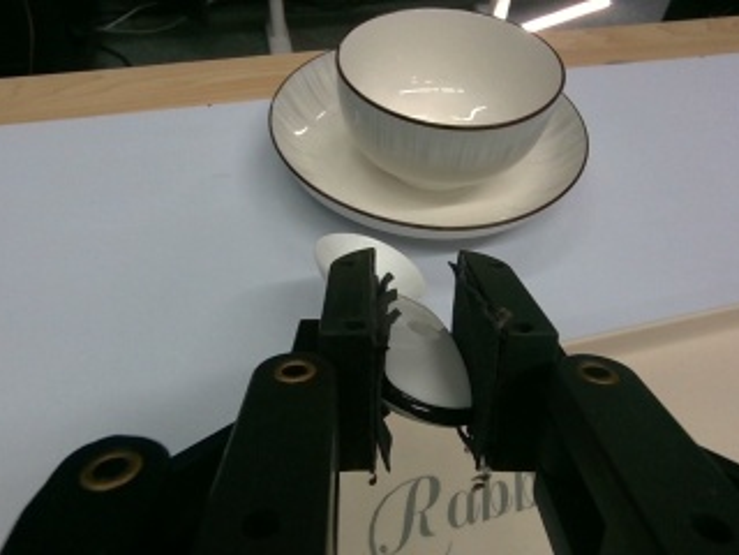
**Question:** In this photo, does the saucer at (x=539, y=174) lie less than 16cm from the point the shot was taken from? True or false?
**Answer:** False

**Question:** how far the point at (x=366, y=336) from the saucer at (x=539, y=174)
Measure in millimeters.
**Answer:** 237mm

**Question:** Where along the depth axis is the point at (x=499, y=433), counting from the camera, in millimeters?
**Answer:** 82mm

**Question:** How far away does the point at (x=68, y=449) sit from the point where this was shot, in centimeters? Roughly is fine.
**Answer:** 19cm

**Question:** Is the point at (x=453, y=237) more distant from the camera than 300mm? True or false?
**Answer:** False

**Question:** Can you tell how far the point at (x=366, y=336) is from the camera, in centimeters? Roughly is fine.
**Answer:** 8cm

